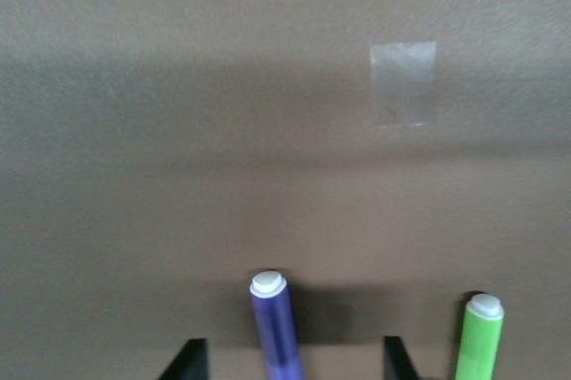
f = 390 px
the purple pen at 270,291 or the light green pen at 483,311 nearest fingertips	The purple pen
